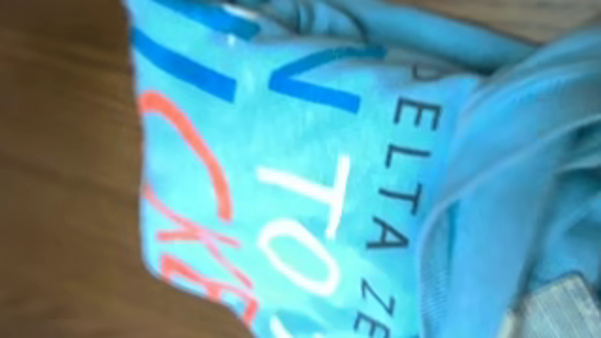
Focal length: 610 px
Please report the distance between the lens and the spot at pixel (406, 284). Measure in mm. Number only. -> 205
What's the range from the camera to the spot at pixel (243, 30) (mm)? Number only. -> 210
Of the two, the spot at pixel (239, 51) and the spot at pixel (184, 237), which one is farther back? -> spot at pixel (184, 237)
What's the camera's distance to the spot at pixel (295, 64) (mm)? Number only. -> 199
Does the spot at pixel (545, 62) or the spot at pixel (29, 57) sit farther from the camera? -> spot at pixel (29, 57)
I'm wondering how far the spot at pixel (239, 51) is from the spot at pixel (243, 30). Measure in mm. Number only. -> 8
